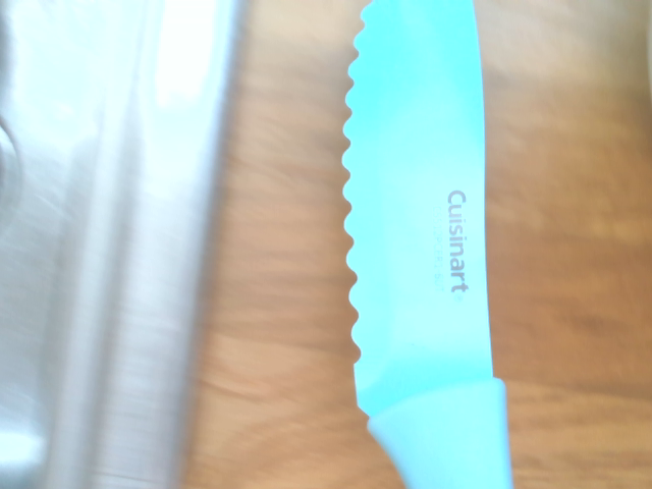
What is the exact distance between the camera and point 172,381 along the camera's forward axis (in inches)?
7.56

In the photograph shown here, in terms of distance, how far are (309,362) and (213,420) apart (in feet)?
0.113

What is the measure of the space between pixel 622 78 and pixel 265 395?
154mm

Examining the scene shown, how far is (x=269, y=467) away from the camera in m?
0.191

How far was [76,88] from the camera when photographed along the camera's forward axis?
0.196 metres

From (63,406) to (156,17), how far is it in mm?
125

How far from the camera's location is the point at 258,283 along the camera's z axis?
7.63 inches

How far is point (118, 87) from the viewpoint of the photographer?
197mm

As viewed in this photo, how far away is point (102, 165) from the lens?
19.4cm

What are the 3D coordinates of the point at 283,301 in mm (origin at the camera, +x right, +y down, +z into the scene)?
(-14, 20, 194)

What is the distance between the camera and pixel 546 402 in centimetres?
19.5

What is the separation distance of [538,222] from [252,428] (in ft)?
0.366

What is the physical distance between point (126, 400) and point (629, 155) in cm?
17.7

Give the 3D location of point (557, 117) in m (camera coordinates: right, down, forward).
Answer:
(0.075, -0.039, 0.203)

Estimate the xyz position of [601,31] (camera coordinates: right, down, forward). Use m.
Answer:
(0.090, -0.068, 0.205)

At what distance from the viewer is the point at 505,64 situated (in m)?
0.204

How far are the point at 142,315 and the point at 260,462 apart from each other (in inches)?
2.29

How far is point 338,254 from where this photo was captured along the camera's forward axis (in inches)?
7.66
